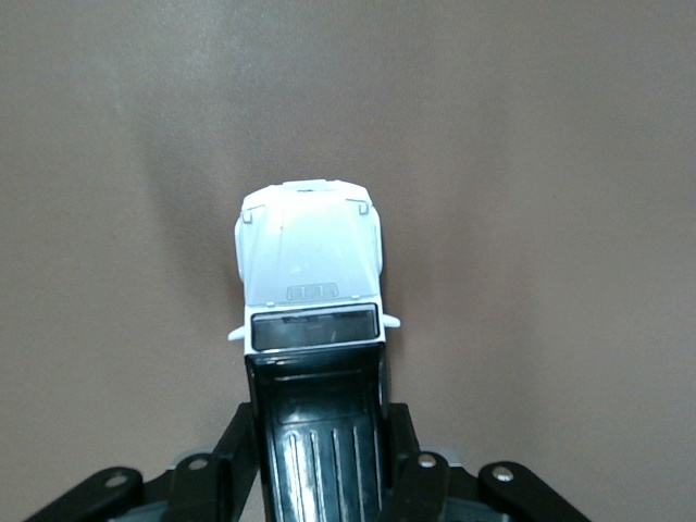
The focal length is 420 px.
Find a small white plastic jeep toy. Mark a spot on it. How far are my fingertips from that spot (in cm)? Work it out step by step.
Where the fingertips would meet: pixel (324, 425), depth ≈ 16.4 cm
Small white plastic jeep toy: pixel (308, 236), depth ≈ 14.5 cm
Ahead = object depth - fingertip depth = 14.5 - 16.4 = -1.9 cm
Right of the fingertips ≈ -0.4 cm
Down from the fingertips ≈ -7.2 cm
Total distance = √(ahead² + right² + down²) = √((-1.9)² + (-0.4)² + (-7.2)²) = 7.5 cm
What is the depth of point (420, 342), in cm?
18.3
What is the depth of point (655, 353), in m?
0.193
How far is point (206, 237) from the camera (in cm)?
17.0
